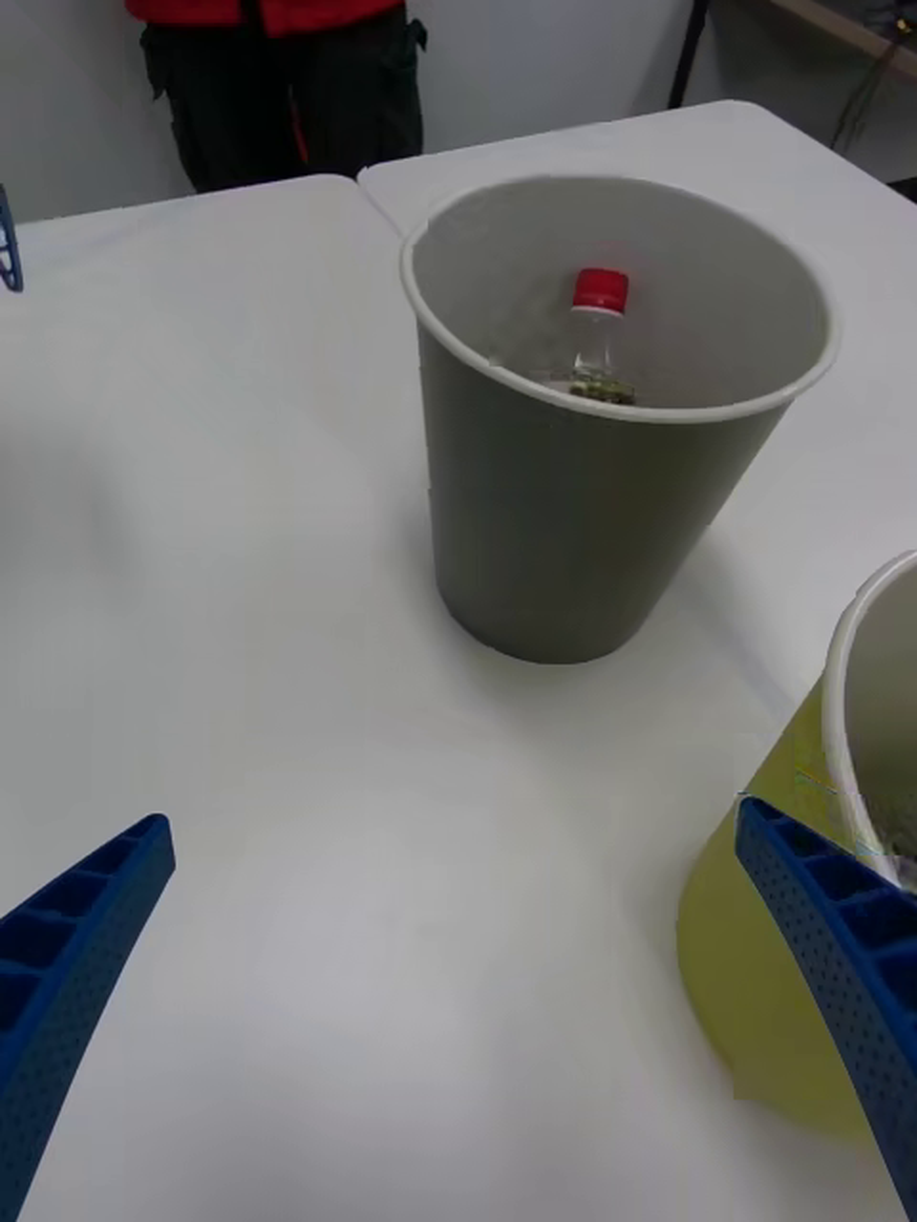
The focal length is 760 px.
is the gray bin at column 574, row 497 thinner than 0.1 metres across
No.
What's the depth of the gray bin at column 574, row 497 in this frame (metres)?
0.345 metres.
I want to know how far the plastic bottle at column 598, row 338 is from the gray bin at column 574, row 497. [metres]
0.149 metres.
